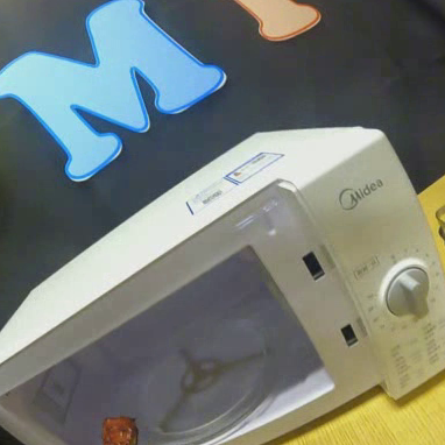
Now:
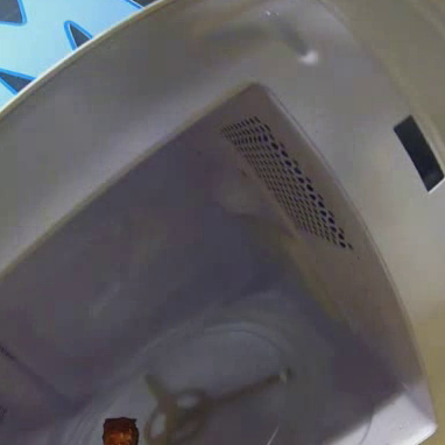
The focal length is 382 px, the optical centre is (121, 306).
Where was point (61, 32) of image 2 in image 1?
[128, 77]
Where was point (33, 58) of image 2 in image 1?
[106, 100]
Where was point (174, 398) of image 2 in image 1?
[198, 364]
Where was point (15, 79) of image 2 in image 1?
[91, 117]
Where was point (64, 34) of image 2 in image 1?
[130, 80]
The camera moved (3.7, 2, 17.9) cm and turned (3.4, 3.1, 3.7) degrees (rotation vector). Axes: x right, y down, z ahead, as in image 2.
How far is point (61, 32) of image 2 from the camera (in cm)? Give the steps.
Match in image 1: (128, 77)
Lens distortion: too large to triangulate
Depth by eye ≈ 38.6 cm
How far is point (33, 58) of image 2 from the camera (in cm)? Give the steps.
Match in image 1: (106, 100)
Lens distortion: too large to triangulate
Depth by eye ≈ 40.3 cm
